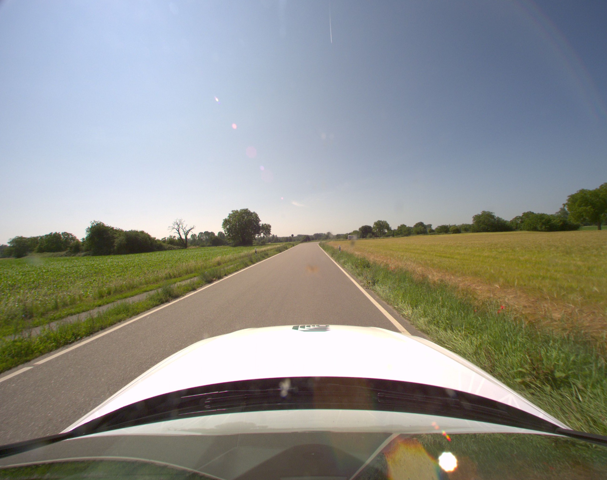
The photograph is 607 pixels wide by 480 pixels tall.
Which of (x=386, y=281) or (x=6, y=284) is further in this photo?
(x=6, y=284)

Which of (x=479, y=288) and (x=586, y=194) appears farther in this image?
(x=586, y=194)

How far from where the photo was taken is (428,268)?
29.7 ft

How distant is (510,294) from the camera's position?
492 centimetres

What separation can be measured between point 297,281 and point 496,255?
13260mm

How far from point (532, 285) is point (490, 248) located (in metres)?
15.1

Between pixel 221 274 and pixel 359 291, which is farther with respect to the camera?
pixel 221 274

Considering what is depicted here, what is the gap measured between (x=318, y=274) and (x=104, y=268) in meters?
27.0

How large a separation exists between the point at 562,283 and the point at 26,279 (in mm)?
31747

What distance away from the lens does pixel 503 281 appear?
251 inches

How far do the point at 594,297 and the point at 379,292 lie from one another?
431 centimetres

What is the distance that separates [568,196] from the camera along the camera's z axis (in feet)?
255

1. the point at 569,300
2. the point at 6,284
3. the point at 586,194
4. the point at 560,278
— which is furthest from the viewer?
the point at 586,194

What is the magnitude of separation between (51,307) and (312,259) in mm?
13715

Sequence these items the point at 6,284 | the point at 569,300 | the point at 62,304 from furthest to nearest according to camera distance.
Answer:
the point at 6,284 > the point at 62,304 > the point at 569,300

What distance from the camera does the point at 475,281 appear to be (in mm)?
6401

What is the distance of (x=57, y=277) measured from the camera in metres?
19.6

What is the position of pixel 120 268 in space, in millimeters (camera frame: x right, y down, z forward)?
(-19205, 3033, 23224)

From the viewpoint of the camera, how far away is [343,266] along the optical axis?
1259 cm

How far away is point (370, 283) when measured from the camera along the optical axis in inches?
286

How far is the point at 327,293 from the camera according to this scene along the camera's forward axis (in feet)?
21.3

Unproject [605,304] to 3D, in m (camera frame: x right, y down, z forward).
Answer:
(5.52, 1.20, 4.20)

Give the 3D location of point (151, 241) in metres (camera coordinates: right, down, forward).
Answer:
(-50.63, 0.90, 73.48)
